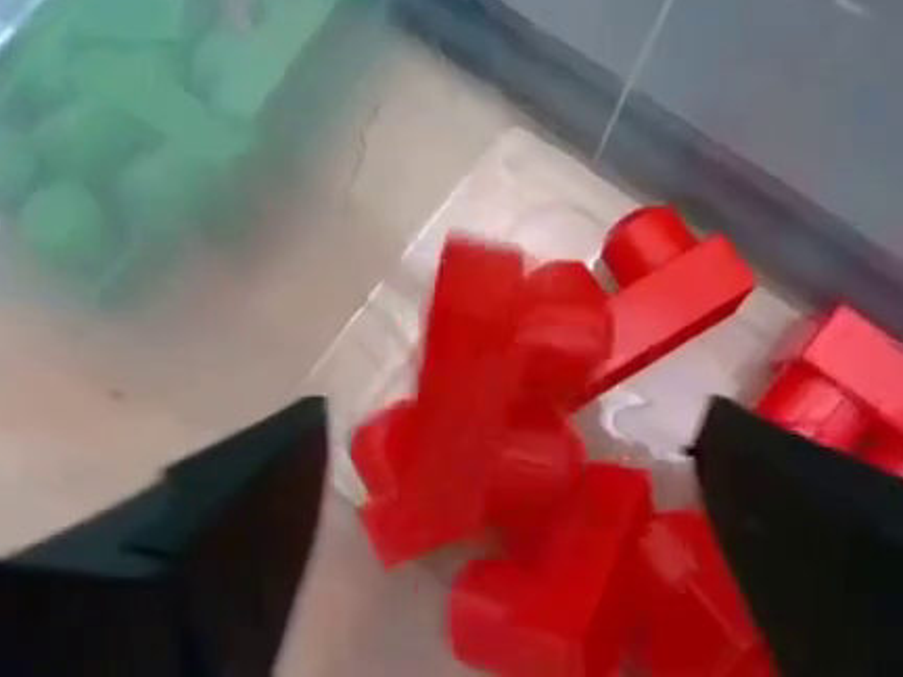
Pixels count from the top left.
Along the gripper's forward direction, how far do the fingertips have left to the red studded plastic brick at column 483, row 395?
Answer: I'd say 1.2 centimeters.
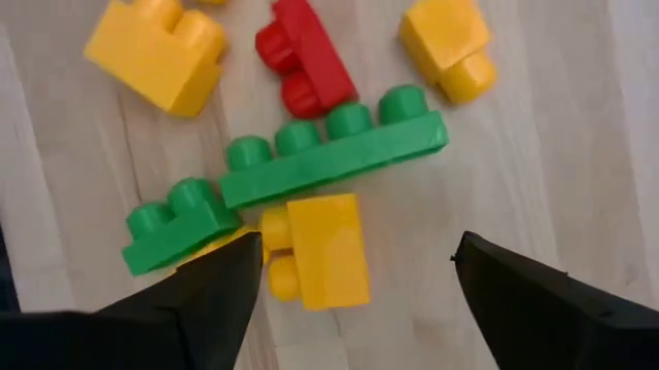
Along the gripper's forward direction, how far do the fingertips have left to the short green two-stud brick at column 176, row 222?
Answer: I'd say 7.4 centimeters.
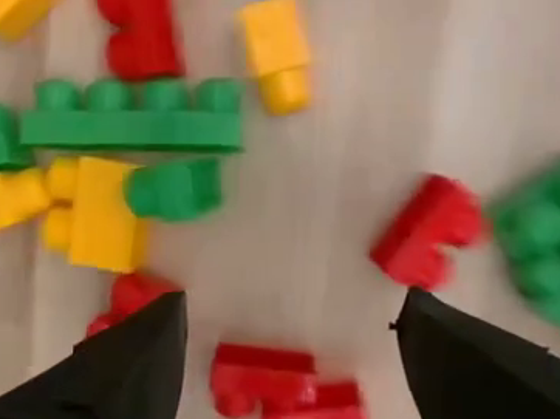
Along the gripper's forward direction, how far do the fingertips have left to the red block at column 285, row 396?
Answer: I'd say 13.9 centimeters.
